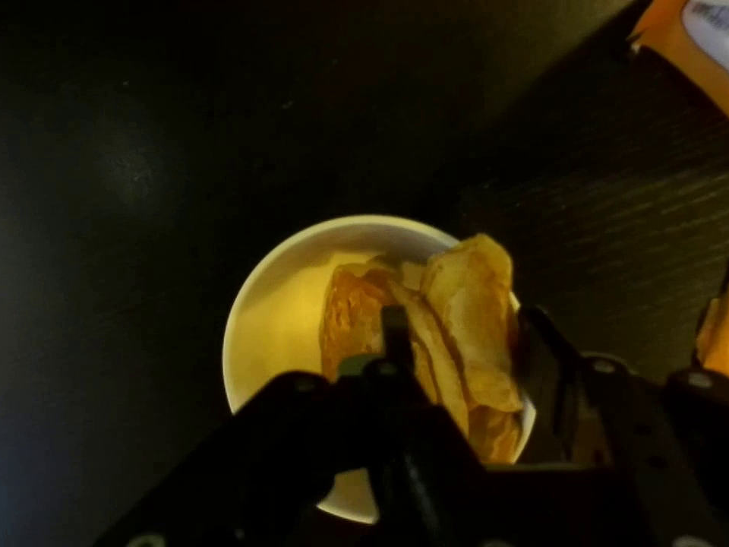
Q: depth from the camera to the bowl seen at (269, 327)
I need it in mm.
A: 228 mm
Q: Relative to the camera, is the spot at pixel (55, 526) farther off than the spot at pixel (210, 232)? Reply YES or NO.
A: YES
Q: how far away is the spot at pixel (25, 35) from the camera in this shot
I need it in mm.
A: 277 mm
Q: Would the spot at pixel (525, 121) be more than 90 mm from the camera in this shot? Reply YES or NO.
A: YES
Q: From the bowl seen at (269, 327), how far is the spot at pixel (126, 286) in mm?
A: 106 mm
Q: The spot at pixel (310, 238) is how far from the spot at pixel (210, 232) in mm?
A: 102 mm
